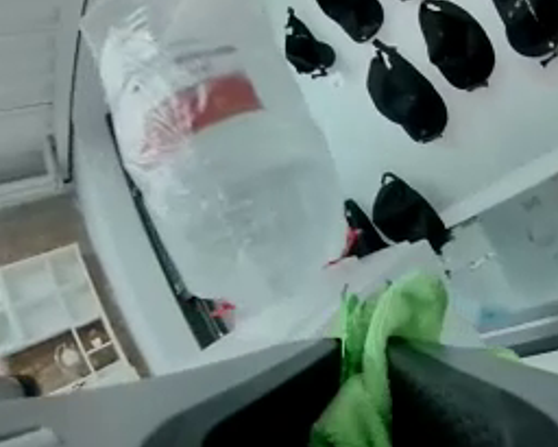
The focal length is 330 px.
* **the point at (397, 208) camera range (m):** 0.81
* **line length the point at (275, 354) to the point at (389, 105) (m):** 0.74
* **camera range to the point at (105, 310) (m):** 2.93
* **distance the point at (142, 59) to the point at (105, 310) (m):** 3.07
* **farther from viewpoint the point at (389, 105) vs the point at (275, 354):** point at (389, 105)
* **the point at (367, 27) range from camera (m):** 0.75
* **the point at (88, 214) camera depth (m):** 2.92
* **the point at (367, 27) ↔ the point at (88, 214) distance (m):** 2.95
